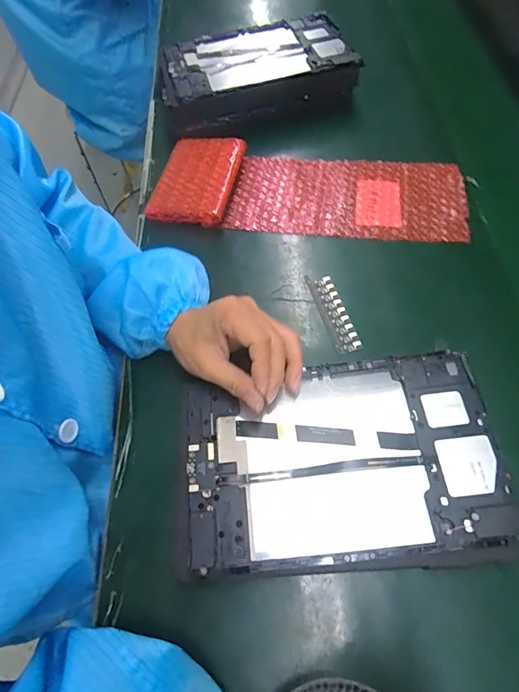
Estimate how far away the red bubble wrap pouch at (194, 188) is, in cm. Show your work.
Edge pixels: (144, 217), (244, 141)
Real span ≈ 15.0 cm
Span in pixels = √((244 - 144)² + (217 - 141)²) = 126 px
Focal length ≈ 410 px
Depth = focal length × real span / span in pixels = 410 × 15.0 / 126 = 48.8 cm
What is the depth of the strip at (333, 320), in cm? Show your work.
Edge pixels: (317, 279), (352, 353)
Real span ≈ 8.2 cm
Span in pixels = √((352 - 317)² + (353 - 279)²) = 82 px
Depth = focal length × real span / span in pixels = 410 × 8.2 / 82 = 41.0 cm
